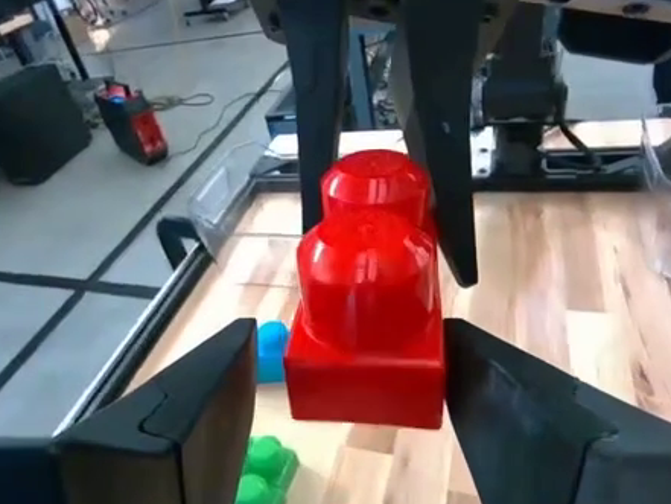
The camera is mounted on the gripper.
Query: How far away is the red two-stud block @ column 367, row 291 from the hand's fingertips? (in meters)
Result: 0.025
